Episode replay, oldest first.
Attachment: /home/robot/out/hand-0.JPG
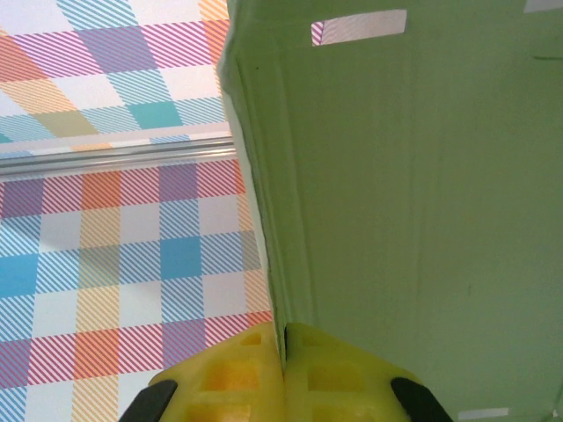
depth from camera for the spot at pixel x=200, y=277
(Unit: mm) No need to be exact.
about 733 millimetres

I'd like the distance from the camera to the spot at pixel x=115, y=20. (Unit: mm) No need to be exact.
about 464 millimetres

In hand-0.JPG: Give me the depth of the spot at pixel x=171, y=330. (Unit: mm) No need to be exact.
about 700 millimetres

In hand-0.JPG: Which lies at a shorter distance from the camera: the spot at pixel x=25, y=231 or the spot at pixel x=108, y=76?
the spot at pixel x=108, y=76

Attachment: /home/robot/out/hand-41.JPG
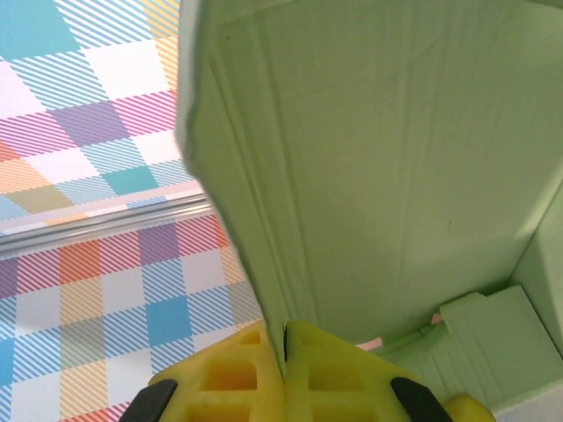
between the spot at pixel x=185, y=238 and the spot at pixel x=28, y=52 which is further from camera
the spot at pixel x=185, y=238

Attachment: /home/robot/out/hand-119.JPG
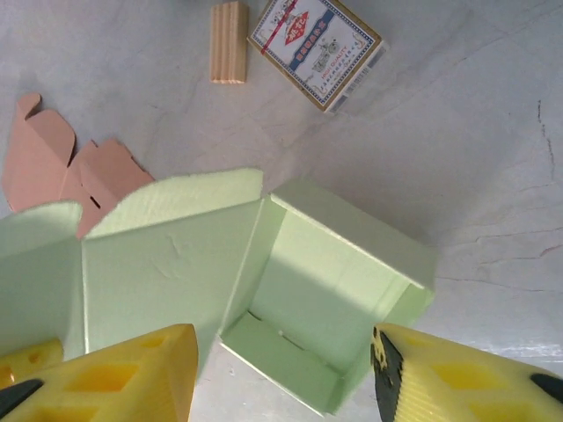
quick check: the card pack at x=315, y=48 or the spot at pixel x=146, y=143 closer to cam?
the card pack at x=315, y=48

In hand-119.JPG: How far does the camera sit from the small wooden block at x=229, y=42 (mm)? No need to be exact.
about 278 millimetres

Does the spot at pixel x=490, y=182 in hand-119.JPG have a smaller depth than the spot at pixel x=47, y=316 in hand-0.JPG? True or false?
true

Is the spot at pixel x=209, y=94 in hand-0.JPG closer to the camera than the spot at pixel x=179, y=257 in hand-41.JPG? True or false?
true

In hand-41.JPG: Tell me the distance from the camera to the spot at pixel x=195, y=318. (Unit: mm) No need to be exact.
about 723 millimetres

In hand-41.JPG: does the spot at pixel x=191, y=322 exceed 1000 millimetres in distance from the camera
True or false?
false

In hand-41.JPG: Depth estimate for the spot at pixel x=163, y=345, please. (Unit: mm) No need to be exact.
about 699 millimetres

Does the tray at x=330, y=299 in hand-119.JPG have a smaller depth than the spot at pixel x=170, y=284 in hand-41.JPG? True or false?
true

